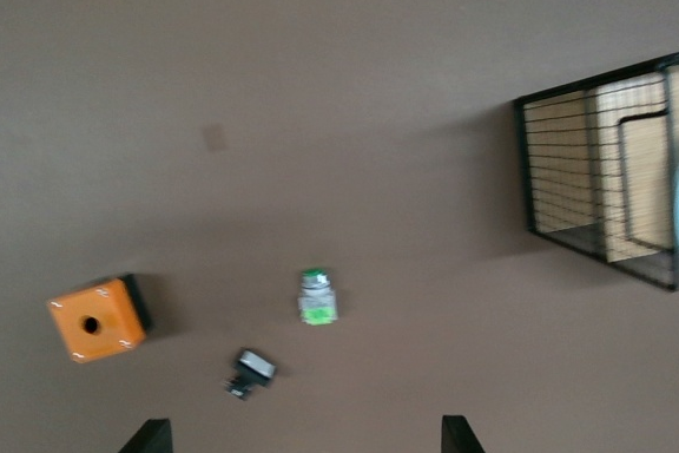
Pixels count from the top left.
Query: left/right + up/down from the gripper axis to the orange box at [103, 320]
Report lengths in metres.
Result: Left by 0.253 m, down by 0.041 m
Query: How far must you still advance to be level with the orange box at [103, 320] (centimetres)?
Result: 34.1 cm
